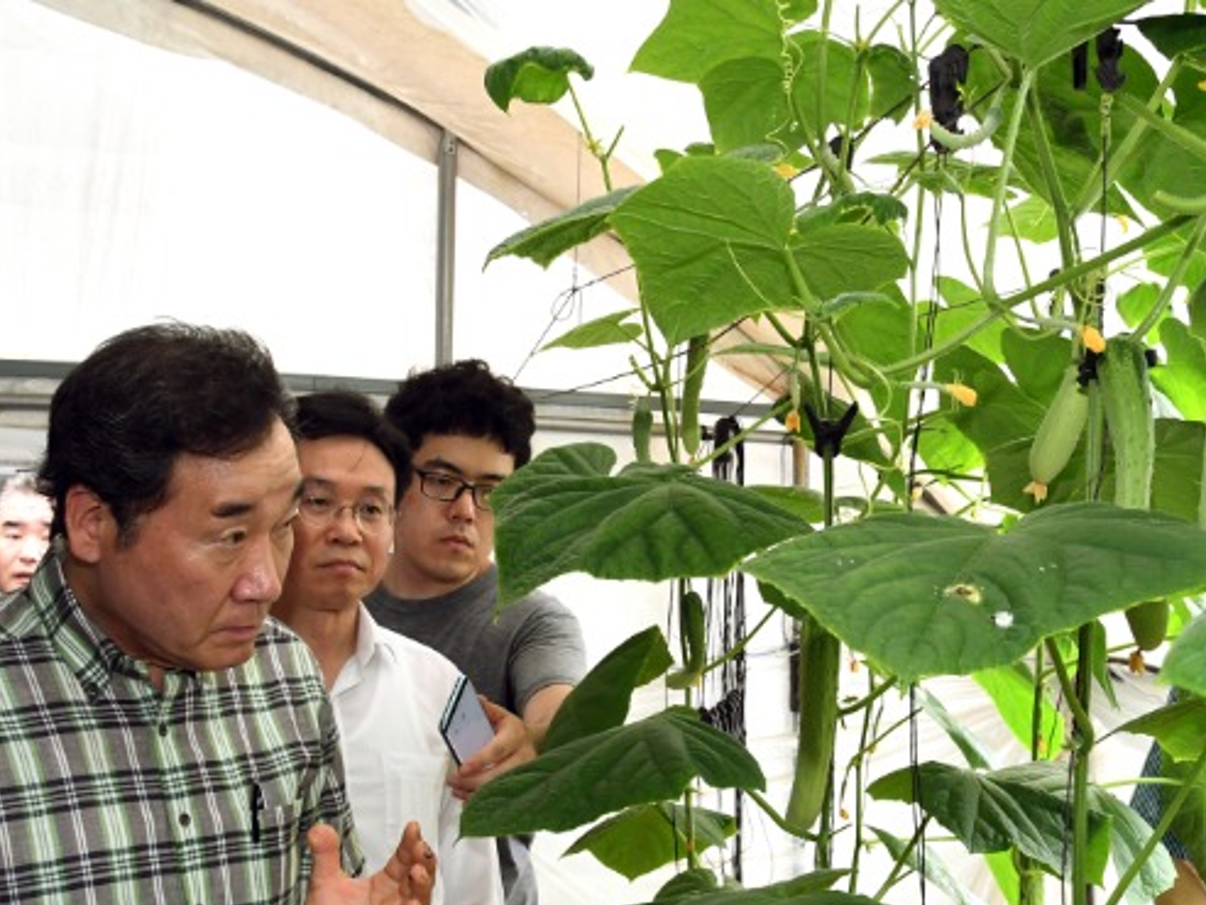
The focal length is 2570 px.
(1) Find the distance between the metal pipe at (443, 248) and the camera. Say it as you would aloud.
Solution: four hundred forty-five centimetres
